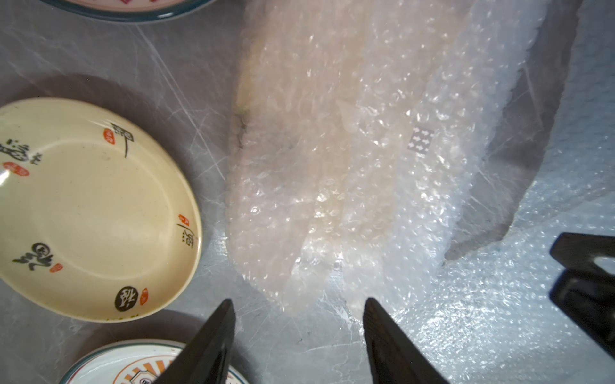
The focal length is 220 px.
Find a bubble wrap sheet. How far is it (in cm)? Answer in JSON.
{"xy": [374, 87], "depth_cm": 14.5}
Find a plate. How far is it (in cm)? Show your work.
Position in the image: (101, 237)
Endpoints: (100, 108), (100, 321)
Apparent size = 321 − 108 = 213 px
Actual size ≈ 14.9 cm
Depth = focal length × actual size / apparent size = 220 × 14.9 / 213 = 15.4 cm
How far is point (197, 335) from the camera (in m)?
0.071
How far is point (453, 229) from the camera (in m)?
0.178
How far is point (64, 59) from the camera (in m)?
0.132
